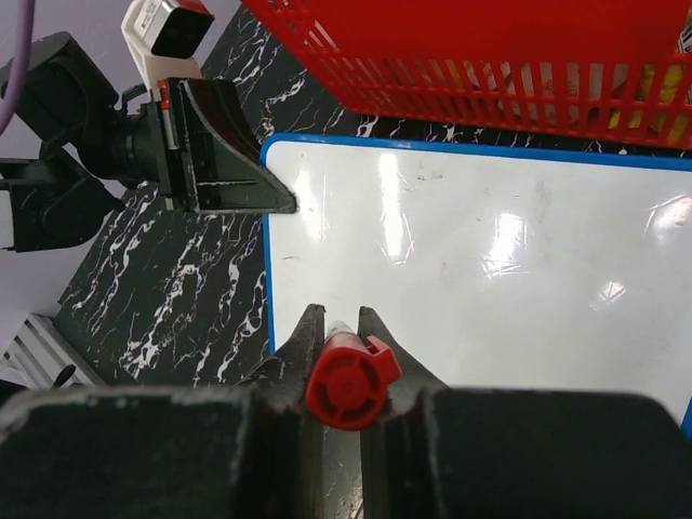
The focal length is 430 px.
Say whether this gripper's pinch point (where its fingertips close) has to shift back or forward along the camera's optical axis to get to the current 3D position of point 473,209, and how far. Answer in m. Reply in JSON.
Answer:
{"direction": "forward", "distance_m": 0.107}

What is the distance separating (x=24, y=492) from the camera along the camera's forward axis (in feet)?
0.097

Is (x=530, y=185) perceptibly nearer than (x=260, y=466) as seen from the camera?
No

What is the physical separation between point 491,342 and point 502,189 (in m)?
0.098

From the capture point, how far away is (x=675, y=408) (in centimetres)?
23.0

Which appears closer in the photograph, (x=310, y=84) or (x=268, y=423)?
(x=268, y=423)

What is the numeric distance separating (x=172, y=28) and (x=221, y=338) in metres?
0.317

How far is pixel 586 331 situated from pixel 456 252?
87 mm

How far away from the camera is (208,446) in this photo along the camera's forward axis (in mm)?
32

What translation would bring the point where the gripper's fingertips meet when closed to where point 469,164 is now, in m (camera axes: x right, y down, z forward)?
(0.073, -0.078, 0.101)

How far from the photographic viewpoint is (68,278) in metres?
0.702

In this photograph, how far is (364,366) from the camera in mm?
80

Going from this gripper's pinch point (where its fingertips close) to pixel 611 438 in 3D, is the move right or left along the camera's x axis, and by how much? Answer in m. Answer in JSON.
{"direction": "right", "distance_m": 0.022}

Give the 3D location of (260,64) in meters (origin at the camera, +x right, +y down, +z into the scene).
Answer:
(-0.139, -0.307, 0.647)

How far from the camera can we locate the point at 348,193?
296mm

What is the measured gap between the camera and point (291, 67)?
1.997 ft

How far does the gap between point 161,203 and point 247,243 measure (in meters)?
0.203

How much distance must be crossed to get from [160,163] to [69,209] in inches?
3.60

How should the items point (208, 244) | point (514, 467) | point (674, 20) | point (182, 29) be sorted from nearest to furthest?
point (514, 467) < point (674, 20) < point (182, 29) < point (208, 244)

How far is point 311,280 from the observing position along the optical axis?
0.327m

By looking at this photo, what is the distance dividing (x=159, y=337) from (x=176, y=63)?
1.127ft

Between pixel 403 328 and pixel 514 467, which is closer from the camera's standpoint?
pixel 514 467

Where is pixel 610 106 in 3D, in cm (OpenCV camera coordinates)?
(19.3, -11.7, 31.0)

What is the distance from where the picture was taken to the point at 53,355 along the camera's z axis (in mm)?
620

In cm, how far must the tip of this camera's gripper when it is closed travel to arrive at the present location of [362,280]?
15.8

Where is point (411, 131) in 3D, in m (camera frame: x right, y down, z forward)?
(0.068, -0.147, 0.468)

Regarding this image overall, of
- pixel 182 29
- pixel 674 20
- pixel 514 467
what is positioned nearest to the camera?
pixel 514 467
